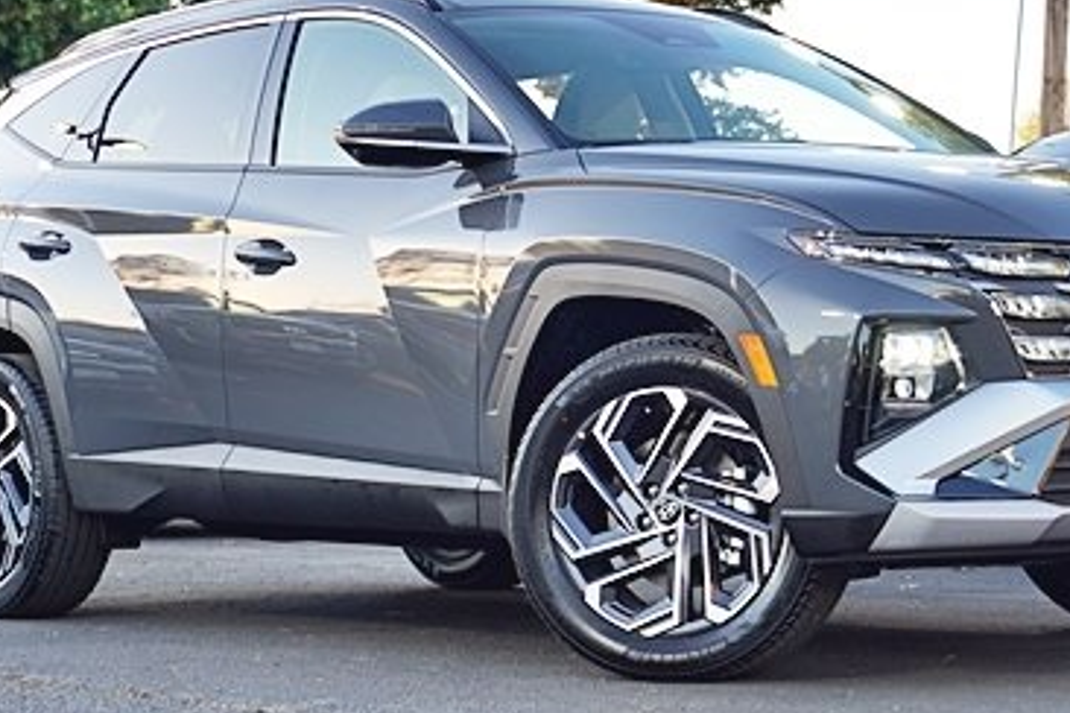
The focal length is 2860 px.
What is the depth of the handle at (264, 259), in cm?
706.9
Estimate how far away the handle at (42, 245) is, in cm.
787.8
